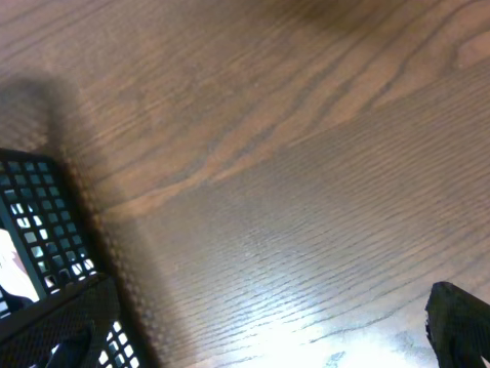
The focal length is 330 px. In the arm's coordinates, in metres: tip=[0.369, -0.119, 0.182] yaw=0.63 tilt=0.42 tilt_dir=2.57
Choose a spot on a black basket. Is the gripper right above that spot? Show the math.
Black basket: at (7, 193)
Spot straight below the gripper: (307, 215)
Gap right in the picture: about -0.223 m
Gap up in the picture: about 0.019 m
Picture right, in the arm's axes = (cos(yaw), sin(yaw)) = (cos(0.63), sin(0.63)) = (0.808, 0.589)
Picture up, in the arm's axes = (-sin(yaw), cos(yaw)) = (-0.589, 0.808)
Move = gap right * picture right + gap up * picture up = -0.223 * (0.808, 0.589) + 0.019 * (-0.589, 0.808) = (-0.191, -0.116) m
Goal = tip + move = (0.369, -0.119) + (-0.191, -0.116) = (0.178, -0.235) m
Length of the move = sqrt((-0.191)^2 + (-0.116)^2) = 0.223 m
Lined up (within 0.02 m)? 0.223 >= 0.02, so no
